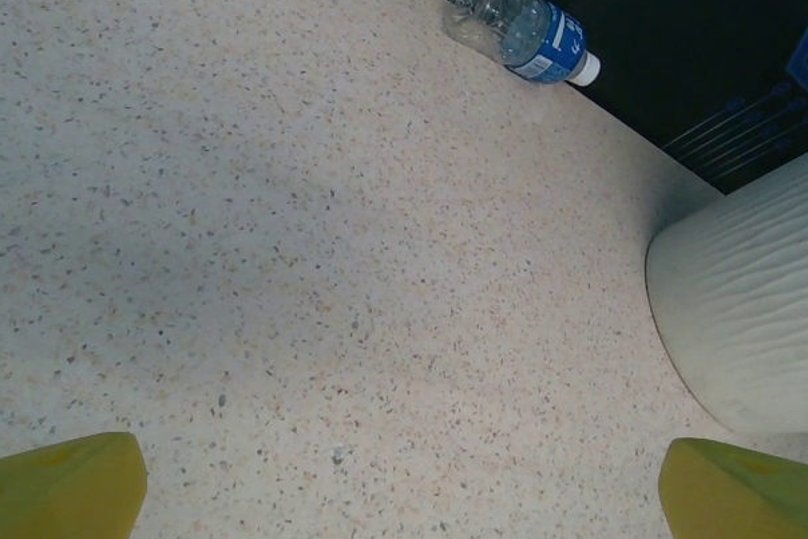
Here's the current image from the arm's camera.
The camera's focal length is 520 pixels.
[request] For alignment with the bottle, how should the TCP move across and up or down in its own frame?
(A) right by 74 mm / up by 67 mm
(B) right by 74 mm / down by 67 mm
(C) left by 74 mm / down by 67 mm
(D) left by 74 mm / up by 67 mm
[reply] (A) right by 74 mm / up by 67 mm
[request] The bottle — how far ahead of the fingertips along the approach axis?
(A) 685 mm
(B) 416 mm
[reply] (B) 416 mm
